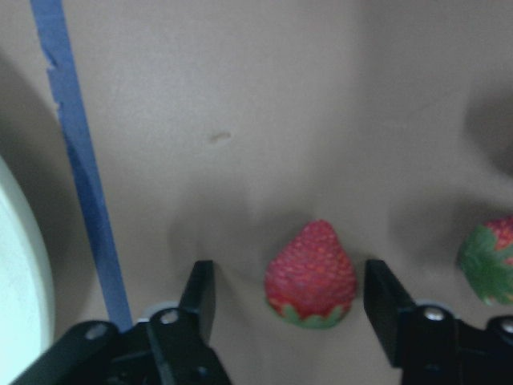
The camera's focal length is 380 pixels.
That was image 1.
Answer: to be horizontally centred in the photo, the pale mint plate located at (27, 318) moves right.
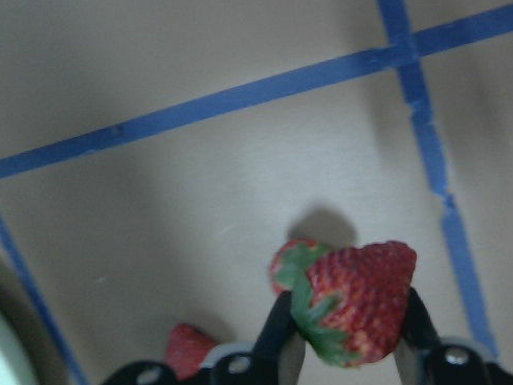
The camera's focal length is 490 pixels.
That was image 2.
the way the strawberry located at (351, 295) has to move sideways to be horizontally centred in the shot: left.
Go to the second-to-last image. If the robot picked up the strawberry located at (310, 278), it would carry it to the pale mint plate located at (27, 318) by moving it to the left in the frame.
